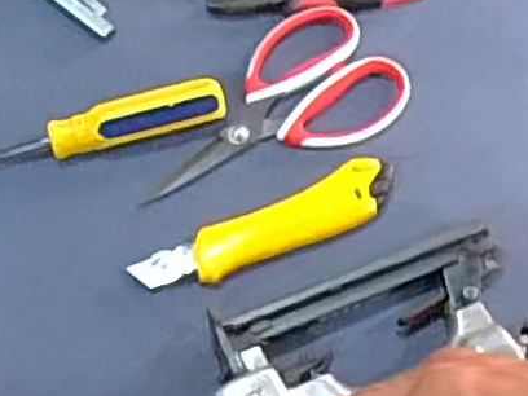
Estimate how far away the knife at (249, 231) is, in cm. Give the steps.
Opposite edges: (144, 288), (392, 175)
Actual size across the line of sight ≈ 16.8 cm
Size in the image = √((392 − 144)² + (288 − 175)²) = 273 px
Focal length ≈ 910 px
Distance = focal length × actual size / size in the image = 910 × 16.8 / 273 = 56.0 cm
